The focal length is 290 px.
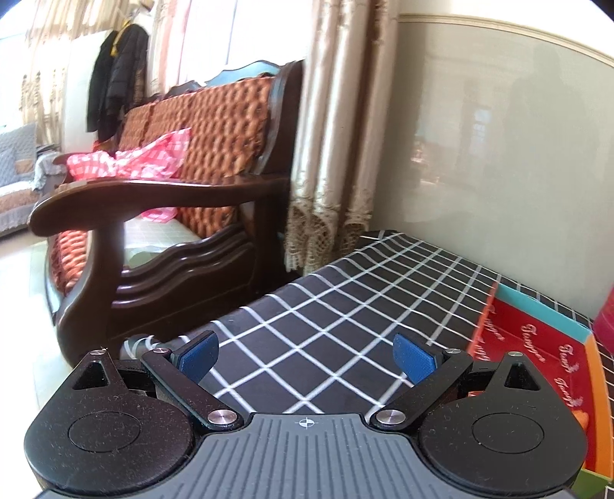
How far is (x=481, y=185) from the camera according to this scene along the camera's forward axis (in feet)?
1.608

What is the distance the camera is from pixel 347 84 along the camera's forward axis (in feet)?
1.555

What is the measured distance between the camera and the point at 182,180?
476 millimetres

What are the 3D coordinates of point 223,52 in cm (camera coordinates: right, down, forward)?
(-39.2, -99.9, 102.7)

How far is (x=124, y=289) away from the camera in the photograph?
48.1 centimetres

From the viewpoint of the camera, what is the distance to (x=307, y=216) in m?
0.601

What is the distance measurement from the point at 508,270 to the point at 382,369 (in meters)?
0.433

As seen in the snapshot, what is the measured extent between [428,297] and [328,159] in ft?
1.079

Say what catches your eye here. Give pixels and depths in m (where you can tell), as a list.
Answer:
- box [536, 345]: 0.274 m
- orange fruit [580, 419]
- beige curtain [338, 134]: 0.516 m
- dark wooden sofa [172, 200]: 0.451 m

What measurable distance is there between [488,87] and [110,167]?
46.74 inches

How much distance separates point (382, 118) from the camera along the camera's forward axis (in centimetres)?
52.3

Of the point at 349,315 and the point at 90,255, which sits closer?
the point at 349,315

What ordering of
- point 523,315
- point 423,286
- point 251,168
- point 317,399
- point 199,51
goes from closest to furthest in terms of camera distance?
point 317,399 → point 523,315 → point 423,286 → point 251,168 → point 199,51

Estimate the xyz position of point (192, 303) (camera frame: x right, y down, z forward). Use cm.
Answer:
(-25.7, 8.5, 60.4)

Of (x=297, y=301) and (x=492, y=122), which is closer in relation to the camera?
(x=297, y=301)

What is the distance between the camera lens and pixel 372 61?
1.531 ft

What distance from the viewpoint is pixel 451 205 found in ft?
1.786

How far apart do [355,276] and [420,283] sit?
99 mm
